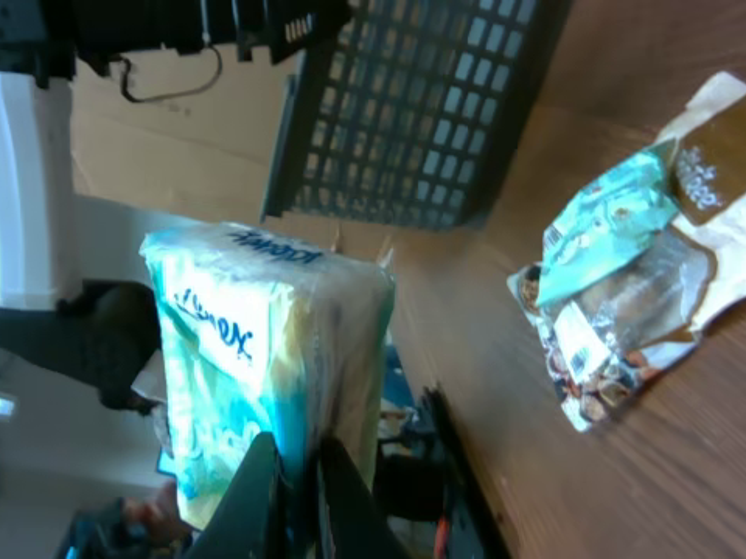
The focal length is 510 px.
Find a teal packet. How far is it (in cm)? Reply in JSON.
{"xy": [614, 218], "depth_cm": 31.8}
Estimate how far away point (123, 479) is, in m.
4.03
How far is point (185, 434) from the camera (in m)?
0.12
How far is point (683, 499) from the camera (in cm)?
29.5
